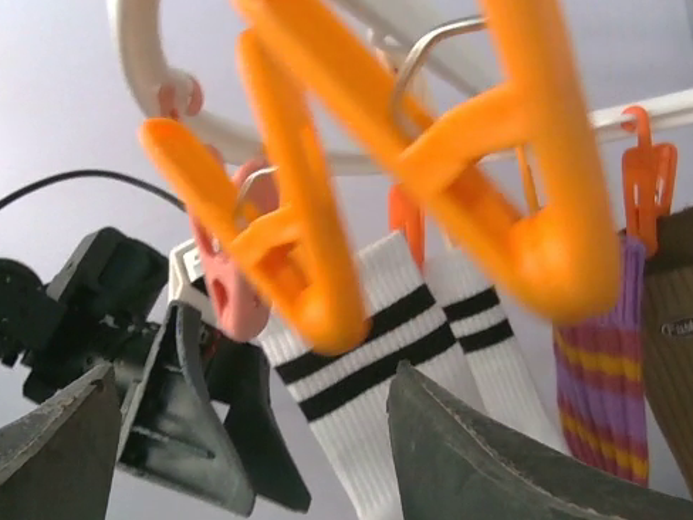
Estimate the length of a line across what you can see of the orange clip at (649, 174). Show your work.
Actual size ≈ 6.2 cm
Opposite edges: (649, 120), (649, 256)
Size in pixels = 256 − 120 = 136 px
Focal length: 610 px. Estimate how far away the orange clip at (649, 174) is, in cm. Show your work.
Depth = focal length × actual size ÷ size in pixels = 610 × 6.2 ÷ 136 = 27.8 cm
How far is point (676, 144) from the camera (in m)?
0.614
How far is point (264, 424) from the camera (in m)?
0.431
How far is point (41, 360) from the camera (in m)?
0.415
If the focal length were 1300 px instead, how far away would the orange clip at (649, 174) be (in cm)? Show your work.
Depth = focal length × actual size ÷ size in pixels = 1300 × 6.2 ÷ 136 = 59.3 cm
